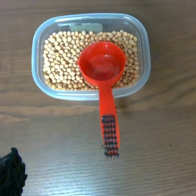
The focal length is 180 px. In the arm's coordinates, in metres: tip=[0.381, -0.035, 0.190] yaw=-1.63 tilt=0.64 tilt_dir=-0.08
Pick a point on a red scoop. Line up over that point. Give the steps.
Red scoop: at (103, 68)
Spot straight below the gripper: (103, 147)
Gap right in the image ≈ -0.001 m
Gap up in the image ≈ 0.112 m
Image right, in the arm's axes = (cos(yaw), sin(yaw)) = (cos(-1.63), sin(-1.63)) = (-0.059, -0.998)
Image up, in the arm's axes = (-sin(yaw), cos(yaw)) = (0.998, -0.059)
Move = gap right × image right + gap up × image up = -0.001 × (-0.059, -0.998) + 0.112 × (0.998, -0.059) = (0.112, -0.006) m
Goal = tip + move = (0.381, -0.035) + (0.112, -0.006) = (0.493, -0.041) m
Length of the move = √(0.112² + (-0.006)²) = 0.112 m
Lined up already (within 0.02 m)? 0.112 ≥ 0.02, so no
